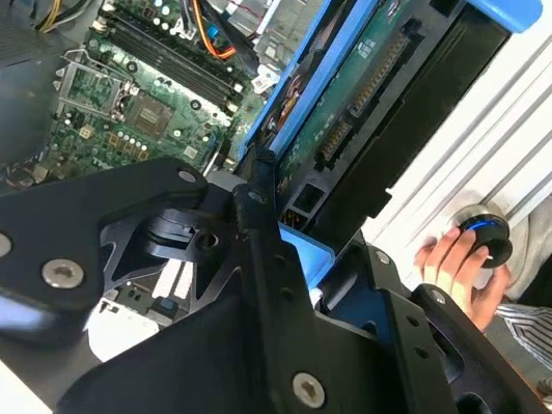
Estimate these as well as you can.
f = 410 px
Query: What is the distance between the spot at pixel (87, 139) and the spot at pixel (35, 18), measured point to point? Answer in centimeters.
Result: 13.1 centimeters
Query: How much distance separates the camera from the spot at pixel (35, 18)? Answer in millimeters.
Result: 414 millimeters
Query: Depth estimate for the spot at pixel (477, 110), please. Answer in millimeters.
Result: 451 millimeters
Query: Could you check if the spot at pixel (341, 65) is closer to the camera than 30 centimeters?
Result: Yes
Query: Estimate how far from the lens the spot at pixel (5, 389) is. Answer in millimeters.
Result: 63 millimeters
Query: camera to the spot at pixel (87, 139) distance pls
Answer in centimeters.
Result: 46.4 centimeters
